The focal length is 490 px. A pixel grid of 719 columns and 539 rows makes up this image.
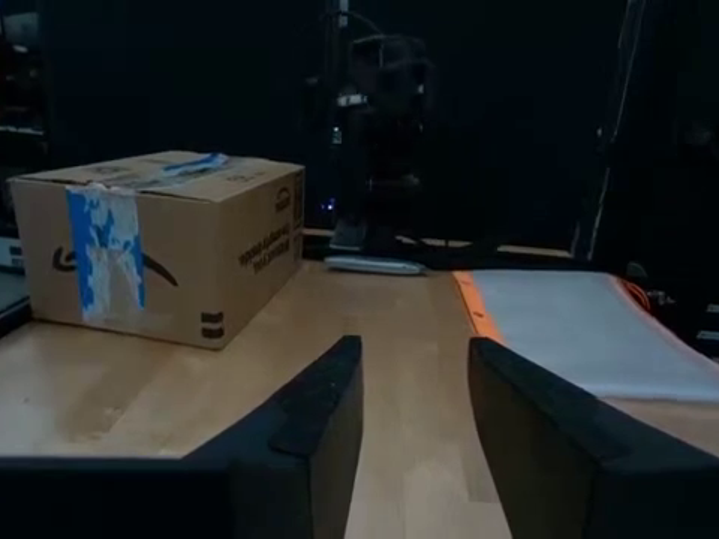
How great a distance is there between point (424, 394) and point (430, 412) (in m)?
0.028

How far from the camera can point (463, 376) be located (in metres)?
0.462

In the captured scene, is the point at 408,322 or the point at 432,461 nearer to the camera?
the point at 432,461

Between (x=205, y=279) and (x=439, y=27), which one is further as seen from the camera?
(x=439, y=27)

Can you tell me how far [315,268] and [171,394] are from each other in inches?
13.95

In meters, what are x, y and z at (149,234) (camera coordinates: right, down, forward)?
(-0.192, -0.032, 0.445)

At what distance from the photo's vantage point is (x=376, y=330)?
1.793 ft

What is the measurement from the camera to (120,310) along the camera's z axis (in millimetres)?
478

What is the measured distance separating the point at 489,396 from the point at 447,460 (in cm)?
28.5

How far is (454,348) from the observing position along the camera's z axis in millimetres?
514

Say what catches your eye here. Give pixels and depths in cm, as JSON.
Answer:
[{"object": "table", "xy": [411, 360], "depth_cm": 48.4}]

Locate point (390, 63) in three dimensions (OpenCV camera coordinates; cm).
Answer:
(3.3, -22.1, 52.1)

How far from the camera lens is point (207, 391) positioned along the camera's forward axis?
41.1 centimetres

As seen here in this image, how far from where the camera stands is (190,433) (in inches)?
14.16

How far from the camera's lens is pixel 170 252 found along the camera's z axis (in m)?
0.448

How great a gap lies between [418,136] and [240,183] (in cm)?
24.0

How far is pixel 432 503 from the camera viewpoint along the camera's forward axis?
309mm

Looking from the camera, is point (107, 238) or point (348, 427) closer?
point (348, 427)
